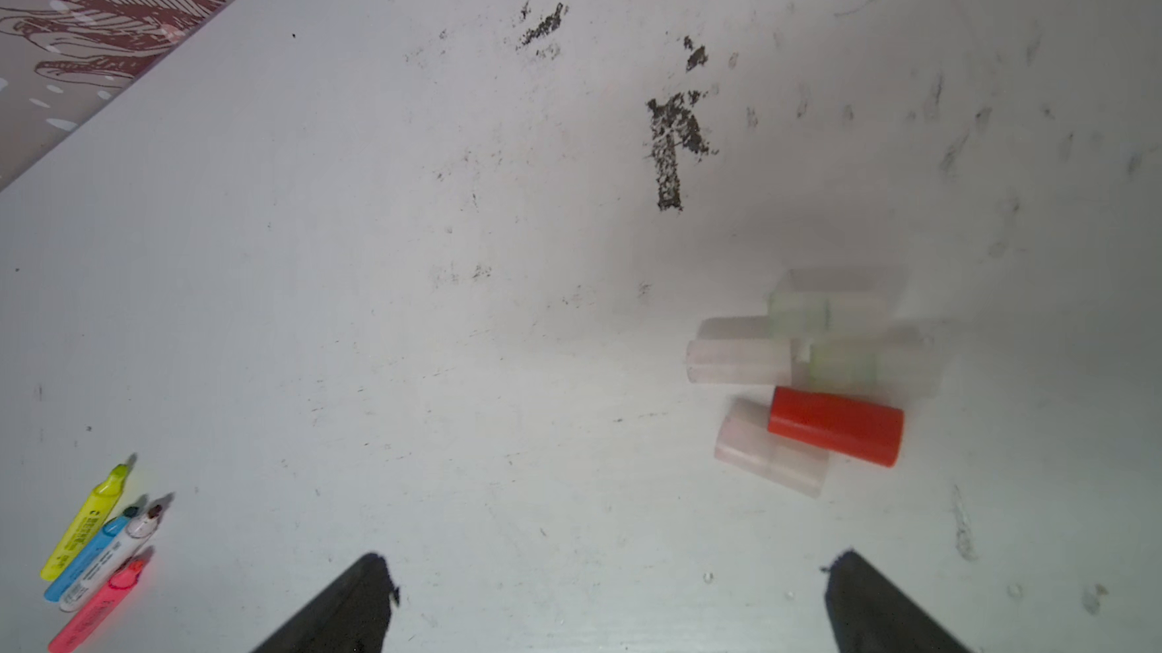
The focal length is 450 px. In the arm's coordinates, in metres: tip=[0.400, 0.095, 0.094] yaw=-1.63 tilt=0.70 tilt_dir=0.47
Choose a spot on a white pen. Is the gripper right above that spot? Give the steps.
White pen: pixel (121, 548)
Going straight down, the gripper lands at: (692, 485)
Error right in the image ≈ -0.387 m
Error up in the image ≈ -0.066 m
Image right, in the arm's axes = (cos(yaw), sin(yaw)) = (cos(-1.63), sin(-1.63)) = (-0.059, -0.998)
Image up, in the arm's axes = (-sin(yaw), cos(yaw)) = (0.998, -0.059)
Move = error right × image right + error up × image up = -0.387 × (-0.059, -0.998) + (-0.066) × (0.998, -0.059) = (-0.043, 0.390) m
Goal = tip + move = (0.400, 0.095) + (-0.043, 0.390) = (0.357, 0.485) m
Distance to move = √((-0.043)² + 0.390²) = 0.392 m
Lined up (within 0.02 m)? 0.392 ≥ 0.02, so no
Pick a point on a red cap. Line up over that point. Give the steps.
Red cap: pixel (852, 427)
Going straight down, the gripper lands at: (692, 485)
Error right in the image ≈ 0.055 m
Error up in the image ≈ 0.023 m
Image right, in the arm's axes = (cos(yaw), sin(yaw)) = (cos(-1.63), sin(-1.63)) = (-0.059, -0.998)
Image up, in the arm's axes = (-sin(yaw), cos(yaw)) = (0.998, -0.059)
Move = error right × image right + error up × image up = 0.055 × (-0.059, -0.998) + 0.023 × (0.998, -0.059) = (0.020, -0.056) m
Goal = tip + move = (0.400, 0.095) + (0.020, -0.056) = (0.420, 0.039) m
Distance to move = √(0.020² + (-0.056)²) = 0.059 m
Lined up before the move (within 0.02 m)? 0.059 ≥ 0.02, so no
